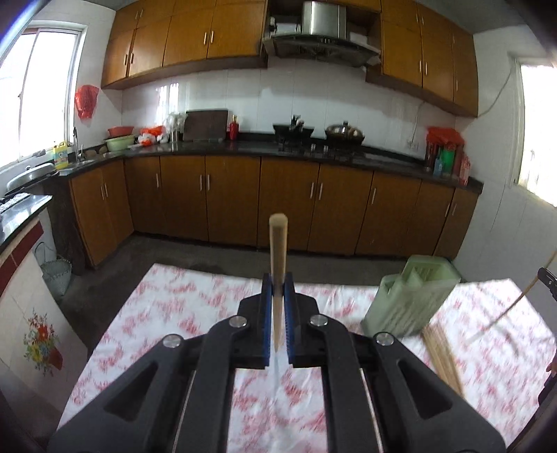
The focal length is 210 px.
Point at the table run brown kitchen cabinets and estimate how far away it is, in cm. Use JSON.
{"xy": [289, 206], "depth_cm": 144.5}
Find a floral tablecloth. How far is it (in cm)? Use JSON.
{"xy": [167, 307], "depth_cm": 34.1}
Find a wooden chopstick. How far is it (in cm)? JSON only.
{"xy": [277, 240], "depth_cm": 9.2}
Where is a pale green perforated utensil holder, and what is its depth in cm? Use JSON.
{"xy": [414, 300], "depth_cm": 25.2}
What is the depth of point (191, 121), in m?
1.670
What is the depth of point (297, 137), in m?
1.433
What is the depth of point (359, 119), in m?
1.641
